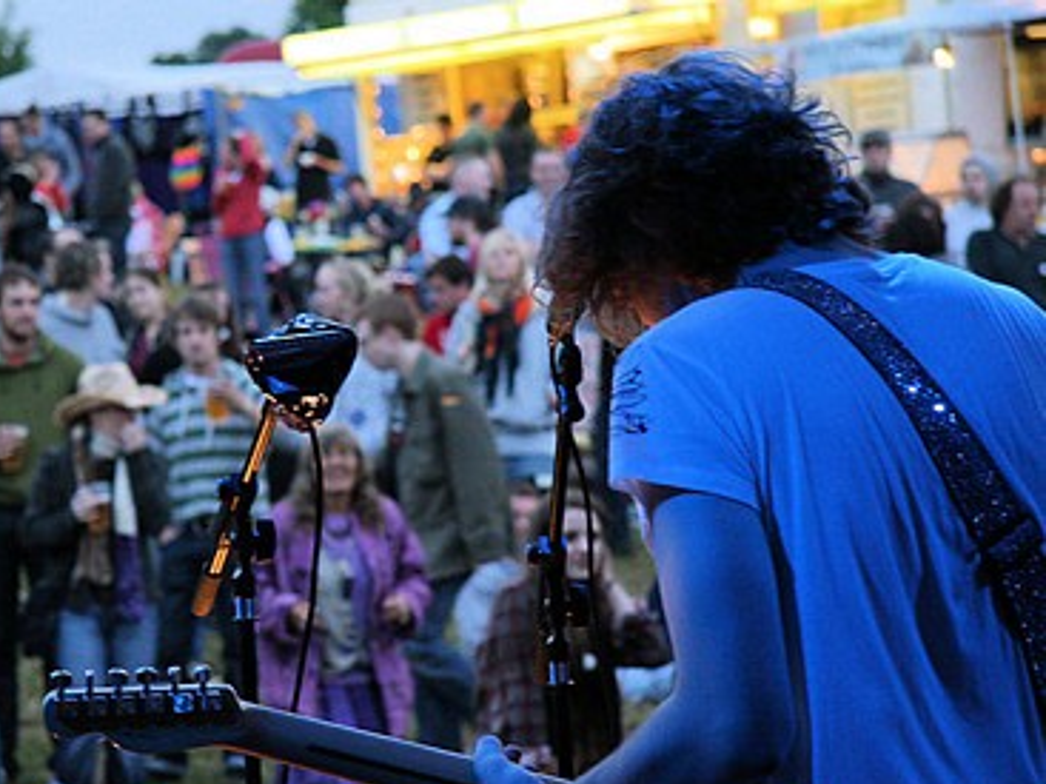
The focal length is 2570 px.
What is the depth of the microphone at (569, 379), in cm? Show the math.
Opposite edges: (564, 335), (570, 425)
Real size across the line of sight: about 11.2 cm
Size in the image = sqrt((570 - 564)^2 + (425 - 335)^2) = 90 px
Distance from the camera = focal length * real size / size in the image = 2570 * 11.2 / 90 = 319.8 cm
